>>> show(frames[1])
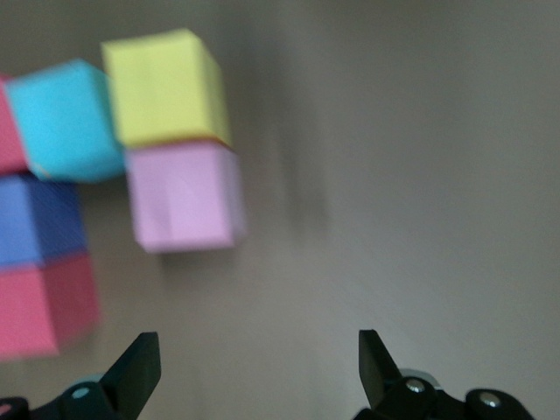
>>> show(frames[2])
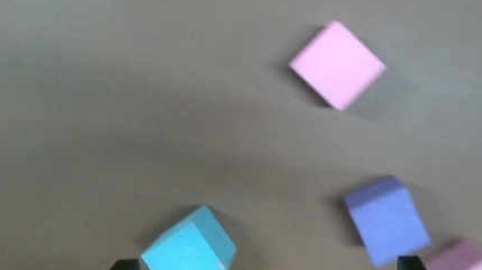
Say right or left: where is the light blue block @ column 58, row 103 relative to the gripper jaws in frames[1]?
Left
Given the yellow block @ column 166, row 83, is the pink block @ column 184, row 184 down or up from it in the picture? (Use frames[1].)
Down
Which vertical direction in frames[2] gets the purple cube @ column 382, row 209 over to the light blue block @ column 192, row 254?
Down
